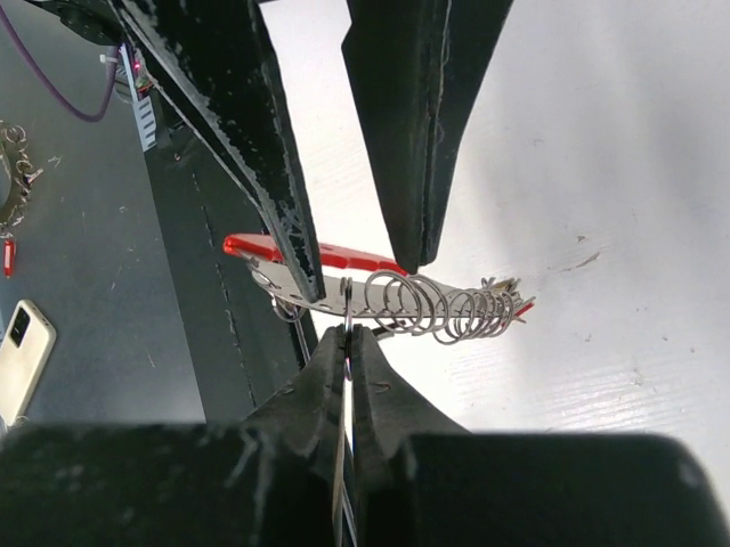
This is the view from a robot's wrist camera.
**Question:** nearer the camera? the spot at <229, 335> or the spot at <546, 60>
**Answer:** spot at <546, 60>

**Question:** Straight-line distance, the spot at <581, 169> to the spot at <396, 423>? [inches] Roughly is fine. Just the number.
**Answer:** 13

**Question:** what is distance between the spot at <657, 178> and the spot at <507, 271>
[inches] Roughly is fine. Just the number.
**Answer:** 5

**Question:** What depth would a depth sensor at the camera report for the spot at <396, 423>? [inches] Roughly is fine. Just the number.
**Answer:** 3

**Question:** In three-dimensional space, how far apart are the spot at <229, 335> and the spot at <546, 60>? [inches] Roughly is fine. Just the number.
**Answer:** 15

